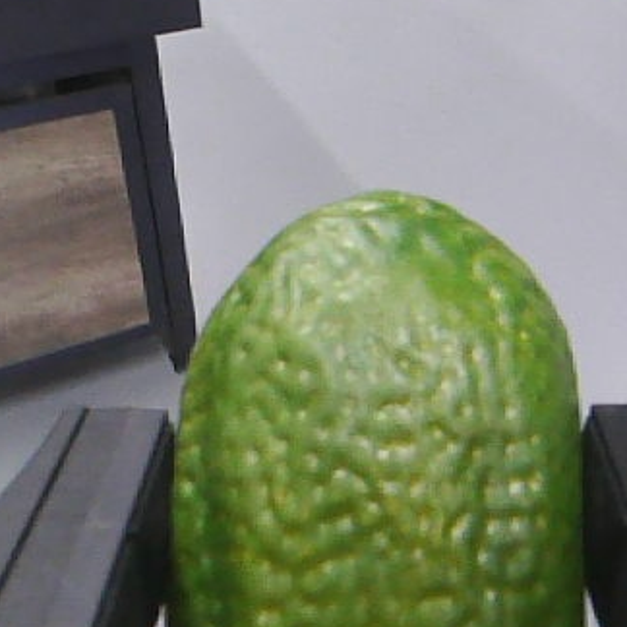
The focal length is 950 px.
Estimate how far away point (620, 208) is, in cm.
208.6
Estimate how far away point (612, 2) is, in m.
3.00
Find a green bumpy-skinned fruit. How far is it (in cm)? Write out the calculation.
Location: (376, 471)
Edge pixels: (177, 452), (579, 452)
Size in the image = 579 - 177 = 402 px
Physical size ≈ 4.6 cm
Distance = focal length * physical size / size in the image = 950 * 4.6 / 402 = 10.9 cm
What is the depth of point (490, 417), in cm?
10.5
